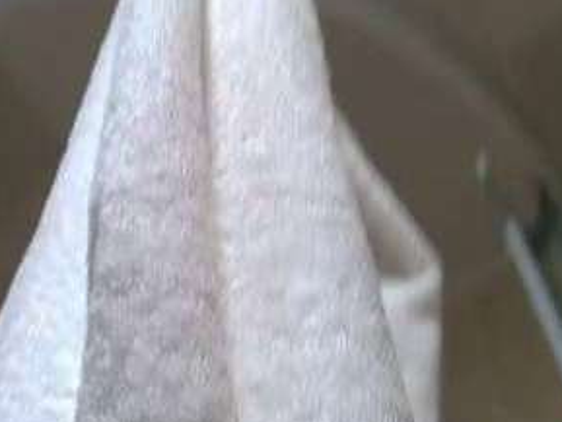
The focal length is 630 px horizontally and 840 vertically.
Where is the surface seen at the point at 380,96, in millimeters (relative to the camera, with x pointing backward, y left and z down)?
(-970, -145, -129)

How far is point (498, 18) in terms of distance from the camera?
3.177 ft

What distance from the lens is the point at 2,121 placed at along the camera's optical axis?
96.8 centimetres

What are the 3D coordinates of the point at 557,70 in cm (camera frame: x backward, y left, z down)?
(-100.9, -41.6, -15.9)

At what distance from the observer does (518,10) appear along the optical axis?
38.05 inches

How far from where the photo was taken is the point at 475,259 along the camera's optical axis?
1.109m

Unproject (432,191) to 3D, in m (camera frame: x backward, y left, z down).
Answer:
(-1.046, -0.240, -0.023)

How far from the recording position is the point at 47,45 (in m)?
0.919

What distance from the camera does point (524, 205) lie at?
2.130 feet

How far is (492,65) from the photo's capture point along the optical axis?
99.9cm

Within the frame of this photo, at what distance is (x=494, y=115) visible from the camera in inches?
23.91

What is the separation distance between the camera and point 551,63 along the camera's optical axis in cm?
100.3
